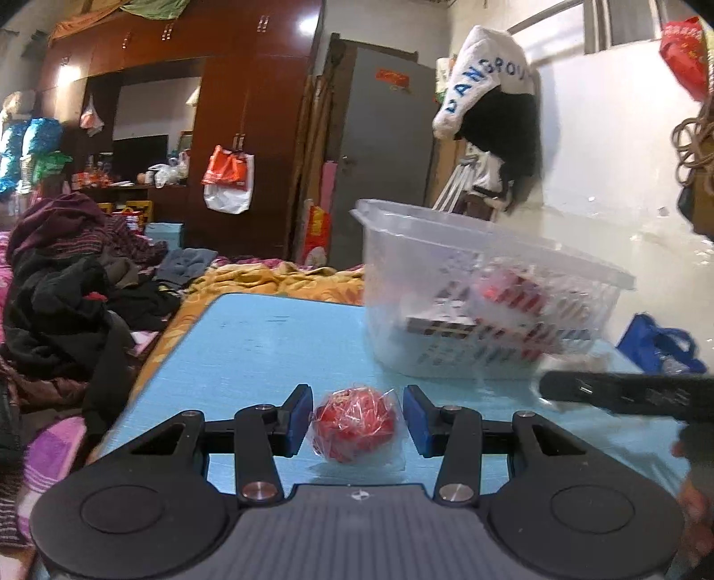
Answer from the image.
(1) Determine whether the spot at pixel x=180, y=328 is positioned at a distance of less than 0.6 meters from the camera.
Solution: nope
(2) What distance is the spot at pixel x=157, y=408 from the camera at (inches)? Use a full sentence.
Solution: The distance from the camera to the spot at pixel x=157, y=408 is 7.4 inches.
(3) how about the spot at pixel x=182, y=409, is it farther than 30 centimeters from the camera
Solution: nope
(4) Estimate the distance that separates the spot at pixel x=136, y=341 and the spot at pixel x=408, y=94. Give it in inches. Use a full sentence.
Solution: The vector from the spot at pixel x=136, y=341 to the spot at pixel x=408, y=94 has a length of 101.6 inches.
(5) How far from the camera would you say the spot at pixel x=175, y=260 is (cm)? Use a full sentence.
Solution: Seen from the camera, the spot at pixel x=175, y=260 lies at a depth of 119.7 centimeters.
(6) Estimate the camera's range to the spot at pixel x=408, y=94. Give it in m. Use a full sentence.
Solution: Measured from the camera, the spot at pixel x=408, y=94 is 2.231 meters away.
